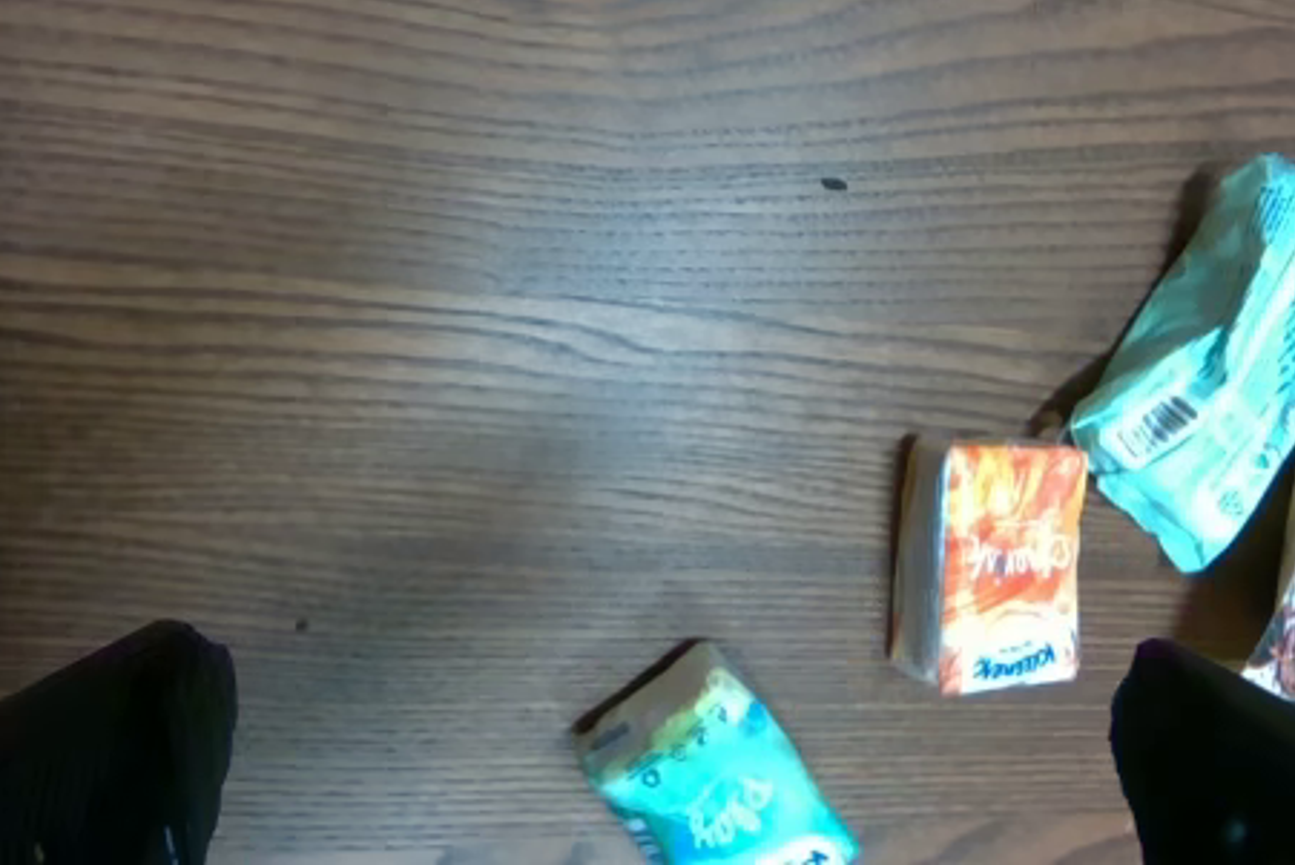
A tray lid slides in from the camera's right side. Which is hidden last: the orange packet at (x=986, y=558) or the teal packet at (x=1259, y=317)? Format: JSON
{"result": "the orange packet"}
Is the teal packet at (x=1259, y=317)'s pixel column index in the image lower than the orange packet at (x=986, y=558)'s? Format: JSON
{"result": "no"}
